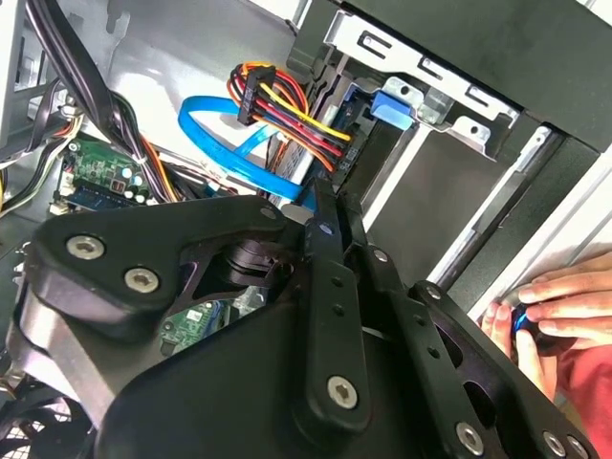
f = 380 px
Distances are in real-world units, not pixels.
**How far apart, point to point, are the spot at pixel (412, 47) and the spot at pixel (218, 373)? Round it.**
12 cm

**5.5 cm — is the spot at pixel (324, 207) closer than that to the camera? Reply YES or NO.**
NO

**Range to the spot at pixel (218, 373)? Round it.**
6 cm

**How much greater is the camera distance to the spot at pixel (77, 50) than to the spot at pixel (412, 47)? Round it.**
3 cm

**Length of the straight line joining the spot at pixel (49, 123) and the spot at pixel (363, 277)? Round it.**
24 cm

**How far does the spot at pixel (543, 197) lie from the point of view of this shot? Round it.**
16 cm

**Give me the depth of the spot at pixel (49, 123). Round it.**
25 cm

